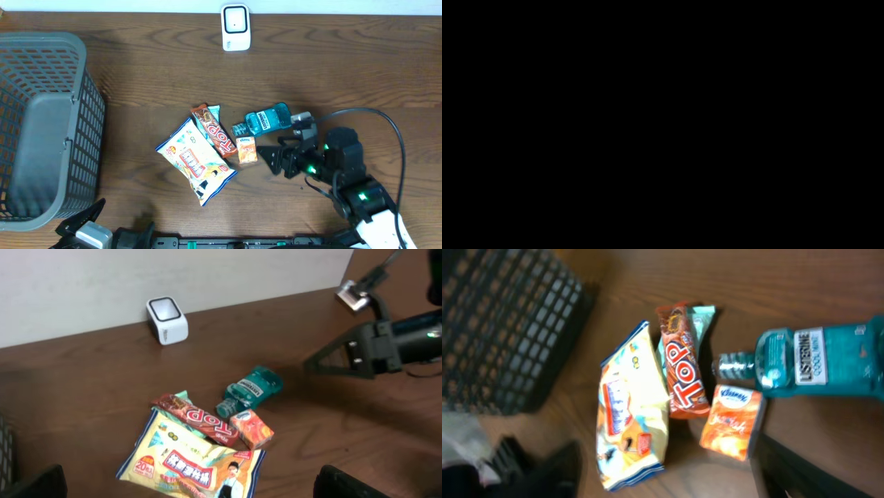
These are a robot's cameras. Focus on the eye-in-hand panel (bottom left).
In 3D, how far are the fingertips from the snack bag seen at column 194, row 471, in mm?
351

